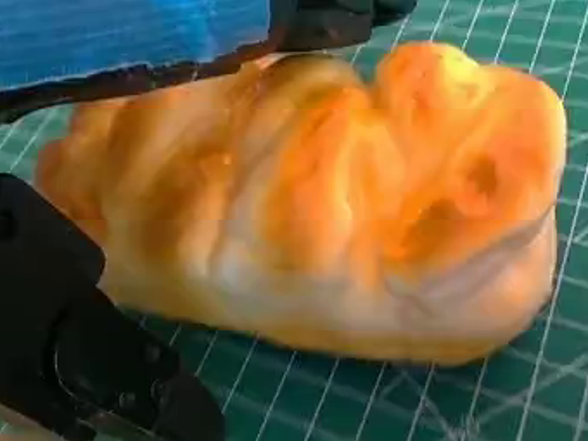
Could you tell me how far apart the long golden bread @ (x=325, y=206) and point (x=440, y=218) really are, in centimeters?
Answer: 1.9 cm
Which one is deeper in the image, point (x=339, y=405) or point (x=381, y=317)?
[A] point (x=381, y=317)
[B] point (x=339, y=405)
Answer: B
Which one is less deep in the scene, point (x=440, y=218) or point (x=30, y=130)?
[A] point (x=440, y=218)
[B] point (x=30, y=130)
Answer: A
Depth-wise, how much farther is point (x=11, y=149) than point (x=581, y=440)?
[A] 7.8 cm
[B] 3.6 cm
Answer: A
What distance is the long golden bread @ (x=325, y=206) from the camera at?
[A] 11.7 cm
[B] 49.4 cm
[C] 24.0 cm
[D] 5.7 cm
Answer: A
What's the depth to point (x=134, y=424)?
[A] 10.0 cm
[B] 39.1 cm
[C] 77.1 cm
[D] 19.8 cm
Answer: A
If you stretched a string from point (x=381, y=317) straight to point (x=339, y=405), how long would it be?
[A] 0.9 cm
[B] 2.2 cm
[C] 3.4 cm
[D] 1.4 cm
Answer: C
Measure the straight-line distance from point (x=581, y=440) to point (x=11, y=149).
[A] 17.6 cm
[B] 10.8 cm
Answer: A
